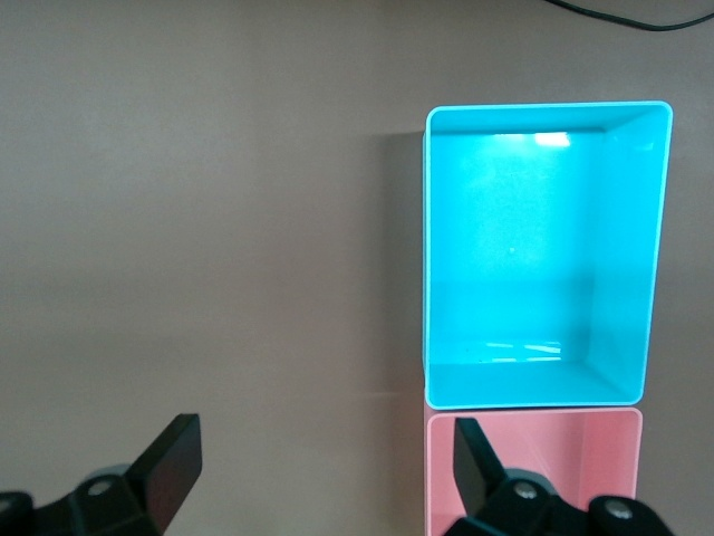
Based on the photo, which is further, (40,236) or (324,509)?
(324,509)

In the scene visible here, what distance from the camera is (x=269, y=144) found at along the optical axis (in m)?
0.52

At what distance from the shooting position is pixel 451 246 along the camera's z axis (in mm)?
545

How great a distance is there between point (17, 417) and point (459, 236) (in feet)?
2.13

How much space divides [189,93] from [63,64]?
0.15m

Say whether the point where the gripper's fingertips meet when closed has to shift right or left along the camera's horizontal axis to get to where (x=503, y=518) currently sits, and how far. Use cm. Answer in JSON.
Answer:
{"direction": "right", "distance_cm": 4.3}

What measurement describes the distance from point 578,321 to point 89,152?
2.148ft

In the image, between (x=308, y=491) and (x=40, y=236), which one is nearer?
(x=40, y=236)

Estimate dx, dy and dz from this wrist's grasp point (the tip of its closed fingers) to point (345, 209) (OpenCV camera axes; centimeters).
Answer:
(-0.7, -13.5, 37.3)

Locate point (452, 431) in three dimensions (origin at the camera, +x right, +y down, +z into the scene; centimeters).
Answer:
(12.5, 21.8, 57.9)

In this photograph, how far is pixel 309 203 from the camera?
21.11 inches

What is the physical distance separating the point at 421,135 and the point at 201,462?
452 millimetres

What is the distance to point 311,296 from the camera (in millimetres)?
557

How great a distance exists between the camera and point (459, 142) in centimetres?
52.2

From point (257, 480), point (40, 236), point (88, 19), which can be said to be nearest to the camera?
point (88, 19)

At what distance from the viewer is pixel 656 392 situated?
1.884ft

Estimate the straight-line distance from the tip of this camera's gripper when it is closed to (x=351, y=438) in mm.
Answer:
461

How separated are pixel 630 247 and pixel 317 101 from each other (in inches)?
15.65

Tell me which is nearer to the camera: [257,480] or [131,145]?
[131,145]

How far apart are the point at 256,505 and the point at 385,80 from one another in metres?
0.60

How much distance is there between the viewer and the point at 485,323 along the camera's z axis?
563 mm

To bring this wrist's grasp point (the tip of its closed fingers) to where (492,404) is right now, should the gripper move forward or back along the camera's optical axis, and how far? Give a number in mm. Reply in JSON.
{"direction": "forward", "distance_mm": 314}

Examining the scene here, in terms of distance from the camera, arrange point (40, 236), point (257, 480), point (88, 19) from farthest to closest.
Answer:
1. point (257, 480)
2. point (40, 236)
3. point (88, 19)

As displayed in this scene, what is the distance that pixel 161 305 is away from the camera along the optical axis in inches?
22.12

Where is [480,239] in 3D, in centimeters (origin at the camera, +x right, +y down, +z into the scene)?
(15.1, -3.8, 54.3)

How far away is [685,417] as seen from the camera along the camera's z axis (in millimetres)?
580

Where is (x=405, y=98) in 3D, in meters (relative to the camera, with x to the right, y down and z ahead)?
(0.054, -0.203, 0.512)
